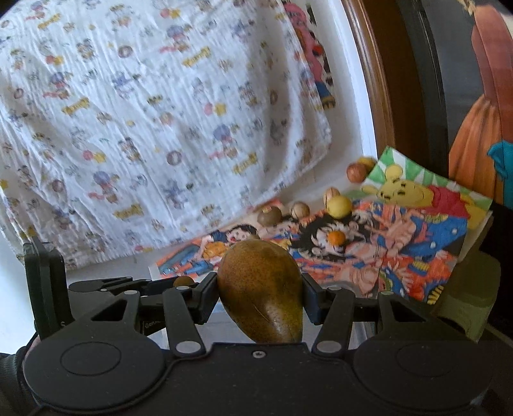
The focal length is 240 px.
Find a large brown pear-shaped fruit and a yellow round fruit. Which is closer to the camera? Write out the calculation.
Large brown pear-shaped fruit: pixel (259, 277), depth ~ 11.6 cm
Yellow round fruit: pixel (339, 207), depth ~ 54.5 cm
Depths: 11.6 < 54.5
Closer: large brown pear-shaped fruit
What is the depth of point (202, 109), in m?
0.494
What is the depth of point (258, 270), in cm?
11.8
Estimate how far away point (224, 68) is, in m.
0.475
